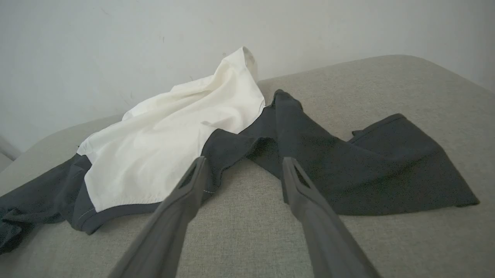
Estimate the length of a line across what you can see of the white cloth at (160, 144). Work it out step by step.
Real size ≈ 28.6 cm
Opposite edges: (88, 192), (256, 82)
Apparent size = √((256 - 88)² + (192 - 82)²) = 201 px
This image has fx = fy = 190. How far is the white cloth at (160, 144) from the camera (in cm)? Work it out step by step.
Distance = focal length × real size / apparent size = 190 × 28.6 / 201 = 27.0 cm
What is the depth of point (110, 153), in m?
0.306
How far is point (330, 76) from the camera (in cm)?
37.1
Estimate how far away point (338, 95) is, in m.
0.304
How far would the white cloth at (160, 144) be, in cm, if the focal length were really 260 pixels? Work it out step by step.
Distance = focal length × real size / apparent size = 260 × 28.6 / 201 = 37.0 cm
